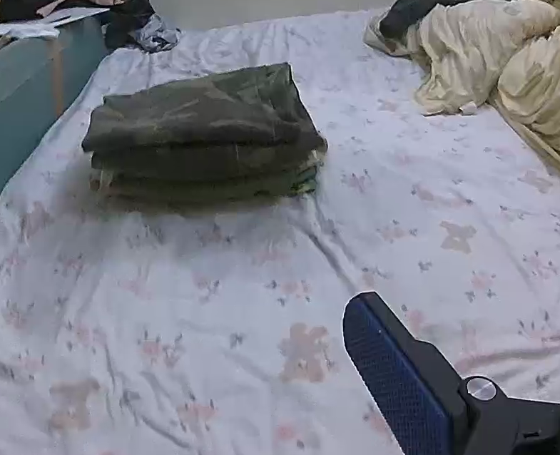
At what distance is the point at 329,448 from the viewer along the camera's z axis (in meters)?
0.347

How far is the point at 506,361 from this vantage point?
390mm

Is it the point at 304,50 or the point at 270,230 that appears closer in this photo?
the point at 270,230

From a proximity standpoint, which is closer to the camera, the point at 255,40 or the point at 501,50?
the point at 501,50

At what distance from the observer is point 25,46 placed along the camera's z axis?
27.93 inches

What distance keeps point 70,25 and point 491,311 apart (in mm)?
1076

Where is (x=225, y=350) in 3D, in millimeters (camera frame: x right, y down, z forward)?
(-51, 126, 438)

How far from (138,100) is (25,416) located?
465 mm

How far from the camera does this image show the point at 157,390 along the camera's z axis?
39.3 centimetres

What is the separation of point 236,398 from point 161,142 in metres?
0.336

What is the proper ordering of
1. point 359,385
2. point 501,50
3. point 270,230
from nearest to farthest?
point 359,385
point 270,230
point 501,50

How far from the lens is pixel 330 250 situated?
1.806ft

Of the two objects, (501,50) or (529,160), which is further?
(501,50)

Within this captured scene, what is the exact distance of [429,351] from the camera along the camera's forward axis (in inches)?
3.72

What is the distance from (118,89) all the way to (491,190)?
89.6 cm

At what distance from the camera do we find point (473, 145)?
2.362ft

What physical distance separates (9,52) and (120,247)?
1.562ft

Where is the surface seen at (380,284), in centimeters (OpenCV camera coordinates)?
(11.7, 6.6, 49.5)

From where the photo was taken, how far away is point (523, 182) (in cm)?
62.4

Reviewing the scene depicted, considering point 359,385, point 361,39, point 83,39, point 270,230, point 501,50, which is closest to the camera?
point 359,385

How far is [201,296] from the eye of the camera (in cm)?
49.8

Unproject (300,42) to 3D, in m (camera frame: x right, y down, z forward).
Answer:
(0.082, -0.550, 1.254)

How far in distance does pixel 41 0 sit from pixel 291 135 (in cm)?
85.5
